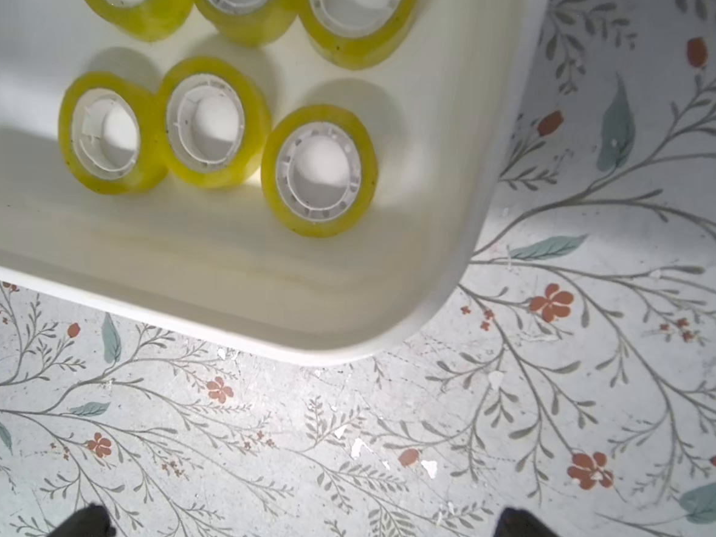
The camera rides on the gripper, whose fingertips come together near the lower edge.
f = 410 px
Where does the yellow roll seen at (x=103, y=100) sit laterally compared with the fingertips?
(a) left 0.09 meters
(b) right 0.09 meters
(a)

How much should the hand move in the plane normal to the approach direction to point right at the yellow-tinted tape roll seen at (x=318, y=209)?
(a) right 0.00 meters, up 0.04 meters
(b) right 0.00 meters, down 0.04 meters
(a)

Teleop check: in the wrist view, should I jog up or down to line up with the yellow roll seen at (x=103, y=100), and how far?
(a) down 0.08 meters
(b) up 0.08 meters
(b)

